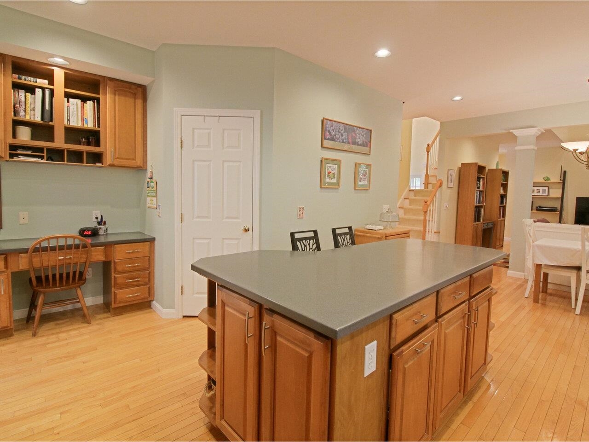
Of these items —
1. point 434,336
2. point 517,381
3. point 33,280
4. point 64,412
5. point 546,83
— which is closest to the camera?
point 434,336

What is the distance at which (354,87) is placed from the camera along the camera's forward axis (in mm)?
3943

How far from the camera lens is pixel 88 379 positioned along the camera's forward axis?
2.20 m

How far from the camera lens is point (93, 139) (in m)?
3.30

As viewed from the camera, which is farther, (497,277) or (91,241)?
(497,277)

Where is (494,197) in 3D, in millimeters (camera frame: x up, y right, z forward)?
(528, 4555, 7047)

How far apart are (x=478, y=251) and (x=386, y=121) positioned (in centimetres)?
276

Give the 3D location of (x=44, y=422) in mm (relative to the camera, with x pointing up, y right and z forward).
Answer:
(-1162, -1441, 1789)

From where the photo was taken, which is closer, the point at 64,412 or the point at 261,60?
the point at 64,412

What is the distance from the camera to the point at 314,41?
9.62ft

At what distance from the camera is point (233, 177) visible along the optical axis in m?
3.22

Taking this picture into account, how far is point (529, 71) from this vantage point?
139 inches

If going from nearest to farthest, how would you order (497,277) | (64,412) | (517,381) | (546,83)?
(64,412) → (517,381) → (546,83) → (497,277)

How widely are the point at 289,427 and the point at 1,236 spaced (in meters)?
3.41

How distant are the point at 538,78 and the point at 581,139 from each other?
3.79 metres

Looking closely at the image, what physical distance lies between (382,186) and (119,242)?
3.47 meters

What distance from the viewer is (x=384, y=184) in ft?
15.1

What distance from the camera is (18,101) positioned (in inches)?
112

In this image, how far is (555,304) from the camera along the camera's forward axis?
392 centimetres

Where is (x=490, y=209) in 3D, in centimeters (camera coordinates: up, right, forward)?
(26, 452, 713)

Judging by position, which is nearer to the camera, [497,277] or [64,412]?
[64,412]

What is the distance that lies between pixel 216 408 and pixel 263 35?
295 cm

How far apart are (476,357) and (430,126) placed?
24.2 ft
